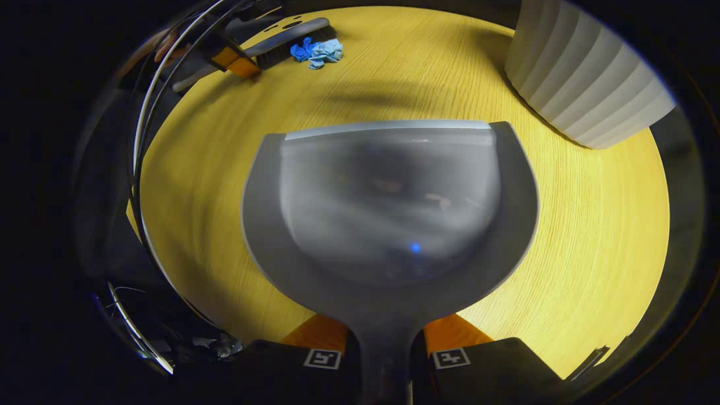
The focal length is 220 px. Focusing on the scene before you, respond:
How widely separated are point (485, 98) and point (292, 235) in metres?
0.238

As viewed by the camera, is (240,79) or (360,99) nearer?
(360,99)

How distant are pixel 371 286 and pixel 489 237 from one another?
88 mm

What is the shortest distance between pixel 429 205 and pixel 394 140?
6.2 centimetres

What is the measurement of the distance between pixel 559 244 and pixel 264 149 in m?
0.269

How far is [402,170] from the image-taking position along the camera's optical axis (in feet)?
0.494

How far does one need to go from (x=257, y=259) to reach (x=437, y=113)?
199 millimetres

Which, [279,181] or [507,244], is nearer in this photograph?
[507,244]

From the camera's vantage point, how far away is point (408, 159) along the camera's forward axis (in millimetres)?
151

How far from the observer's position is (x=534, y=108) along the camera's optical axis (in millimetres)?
143

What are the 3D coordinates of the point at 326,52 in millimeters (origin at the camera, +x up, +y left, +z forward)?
(212, 49, 199)

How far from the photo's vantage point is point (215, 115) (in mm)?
241

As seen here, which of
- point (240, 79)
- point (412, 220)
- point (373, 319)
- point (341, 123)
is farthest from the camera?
point (240, 79)

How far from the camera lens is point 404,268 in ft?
0.439

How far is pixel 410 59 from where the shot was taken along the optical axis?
20.0 centimetres

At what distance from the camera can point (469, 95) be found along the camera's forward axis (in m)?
0.173

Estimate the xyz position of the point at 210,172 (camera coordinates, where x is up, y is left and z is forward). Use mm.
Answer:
(43, 187, 211)

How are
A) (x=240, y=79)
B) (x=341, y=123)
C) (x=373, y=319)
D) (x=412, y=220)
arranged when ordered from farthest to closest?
(x=240, y=79), (x=341, y=123), (x=412, y=220), (x=373, y=319)

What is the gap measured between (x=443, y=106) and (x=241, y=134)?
0.228 m

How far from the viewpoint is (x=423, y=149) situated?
0.489ft

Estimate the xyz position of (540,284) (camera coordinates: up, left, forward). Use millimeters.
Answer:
(-78, -147, 114)

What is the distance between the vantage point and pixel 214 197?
0.199 metres
